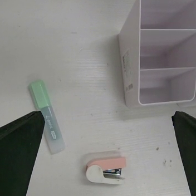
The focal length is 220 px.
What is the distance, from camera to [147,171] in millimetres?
374

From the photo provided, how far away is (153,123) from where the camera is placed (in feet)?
1.267

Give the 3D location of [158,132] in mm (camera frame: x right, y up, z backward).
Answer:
(110, -62, -385)

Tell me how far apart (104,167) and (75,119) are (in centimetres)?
9.0

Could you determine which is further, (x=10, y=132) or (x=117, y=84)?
(x=117, y=84)

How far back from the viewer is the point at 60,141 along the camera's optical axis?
355mm

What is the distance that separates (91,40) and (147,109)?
160 mm

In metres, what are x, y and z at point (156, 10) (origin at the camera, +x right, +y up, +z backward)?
(0.088, 0.131, -0.315)

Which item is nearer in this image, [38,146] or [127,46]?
[38,146]

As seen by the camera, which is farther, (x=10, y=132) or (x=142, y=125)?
(x=142, y=125)

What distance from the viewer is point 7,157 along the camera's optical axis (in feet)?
0.349

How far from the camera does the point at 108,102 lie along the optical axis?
37.9cm

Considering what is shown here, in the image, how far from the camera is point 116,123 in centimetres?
37.6

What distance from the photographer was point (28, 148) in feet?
0.425

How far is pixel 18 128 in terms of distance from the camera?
0.118 metres

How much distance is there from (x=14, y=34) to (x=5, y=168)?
316 millimetres

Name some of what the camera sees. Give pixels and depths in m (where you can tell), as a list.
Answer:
- white-pink stapler [107,169]: 0.341 m
- green highlighter [46,117]
- containers [129,67]: 0.339 m

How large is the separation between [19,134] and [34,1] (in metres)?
0.333
